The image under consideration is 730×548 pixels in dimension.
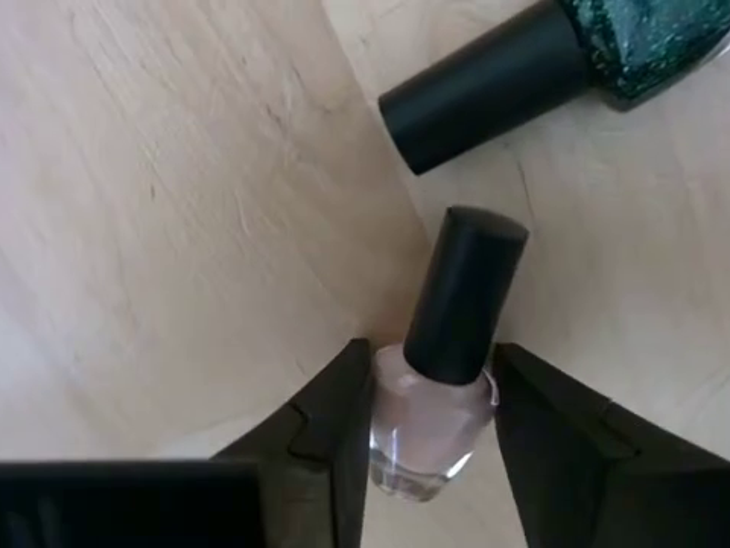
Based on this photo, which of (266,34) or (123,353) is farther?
(123,353)

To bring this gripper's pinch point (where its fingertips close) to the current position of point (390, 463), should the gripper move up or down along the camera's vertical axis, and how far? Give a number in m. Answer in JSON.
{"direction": "down", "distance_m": 0.018}

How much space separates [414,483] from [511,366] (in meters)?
0.031

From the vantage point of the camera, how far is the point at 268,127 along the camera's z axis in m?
0.090

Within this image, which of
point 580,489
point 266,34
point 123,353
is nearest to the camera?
point 580,489

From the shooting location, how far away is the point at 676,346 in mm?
90

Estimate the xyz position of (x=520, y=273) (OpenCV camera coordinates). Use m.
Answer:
(0.030, 0.000, 0.093)

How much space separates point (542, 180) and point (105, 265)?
0.288ft

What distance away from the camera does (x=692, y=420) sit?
96 millimetres

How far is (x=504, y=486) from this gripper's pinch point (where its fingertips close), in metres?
0.034

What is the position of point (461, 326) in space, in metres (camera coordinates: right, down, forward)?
(0.017, 0.009, 0.088)

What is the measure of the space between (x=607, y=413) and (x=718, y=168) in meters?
0.046

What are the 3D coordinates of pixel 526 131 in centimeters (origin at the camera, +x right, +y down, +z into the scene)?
(2.8, -2.5, 8.5)

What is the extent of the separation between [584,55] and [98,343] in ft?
0.364

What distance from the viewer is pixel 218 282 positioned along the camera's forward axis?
0.101m

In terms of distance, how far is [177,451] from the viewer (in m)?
0.119

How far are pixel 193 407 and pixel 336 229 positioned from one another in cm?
5.5

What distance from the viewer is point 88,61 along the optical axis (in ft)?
0.296

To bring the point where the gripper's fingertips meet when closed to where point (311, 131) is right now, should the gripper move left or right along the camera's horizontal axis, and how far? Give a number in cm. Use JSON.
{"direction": "left", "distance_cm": 2.4}

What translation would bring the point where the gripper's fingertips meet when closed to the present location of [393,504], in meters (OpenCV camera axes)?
(-0.007, 0.035, 0.007)

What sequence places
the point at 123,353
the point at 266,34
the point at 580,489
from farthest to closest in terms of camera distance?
the point at 123,353 > the point at 266,34 > the point at 580,489

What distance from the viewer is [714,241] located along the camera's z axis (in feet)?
0.273

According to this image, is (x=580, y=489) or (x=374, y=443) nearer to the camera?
(x=580, y=489)

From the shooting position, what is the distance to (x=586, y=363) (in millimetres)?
96

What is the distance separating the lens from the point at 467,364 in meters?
0.091

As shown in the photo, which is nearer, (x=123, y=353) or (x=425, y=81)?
(x=425, y=81)

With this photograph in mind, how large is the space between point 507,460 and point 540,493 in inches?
0.52
